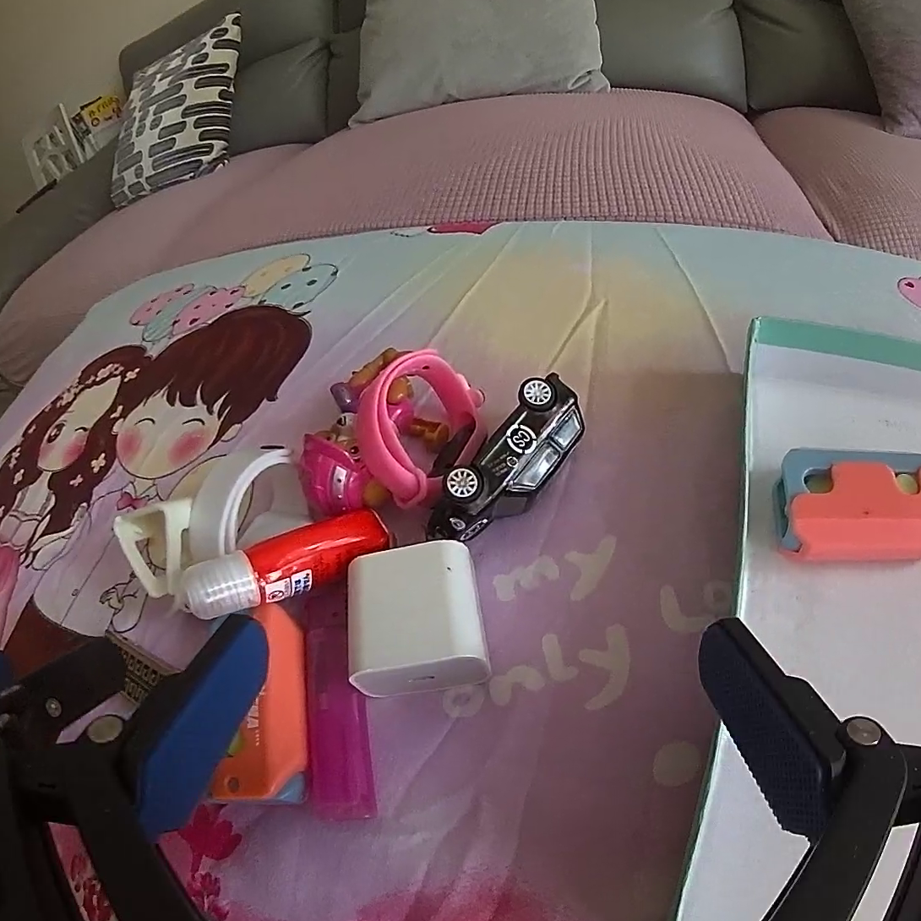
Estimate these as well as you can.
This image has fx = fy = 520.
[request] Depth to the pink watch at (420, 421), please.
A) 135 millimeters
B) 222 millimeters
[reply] B
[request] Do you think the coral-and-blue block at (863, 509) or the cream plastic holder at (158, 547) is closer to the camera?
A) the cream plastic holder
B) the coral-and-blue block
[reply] B
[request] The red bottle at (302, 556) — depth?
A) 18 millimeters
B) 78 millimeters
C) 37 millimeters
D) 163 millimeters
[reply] D
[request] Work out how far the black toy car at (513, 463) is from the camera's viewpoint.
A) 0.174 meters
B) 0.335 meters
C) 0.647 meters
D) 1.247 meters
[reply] A
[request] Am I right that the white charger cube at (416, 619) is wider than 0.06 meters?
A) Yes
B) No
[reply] B
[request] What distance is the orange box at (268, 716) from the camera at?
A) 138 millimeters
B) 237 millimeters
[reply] A
